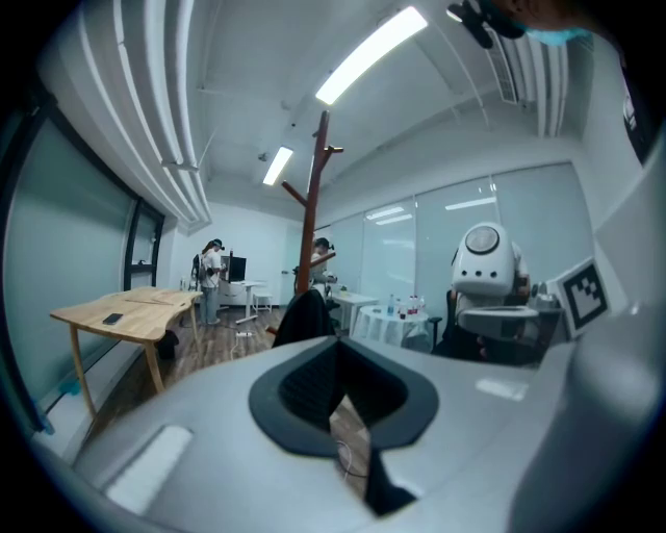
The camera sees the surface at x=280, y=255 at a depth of 4.46m.
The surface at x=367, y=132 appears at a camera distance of 2.34m.
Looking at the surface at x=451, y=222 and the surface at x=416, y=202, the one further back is the surface at x=416, y=202.
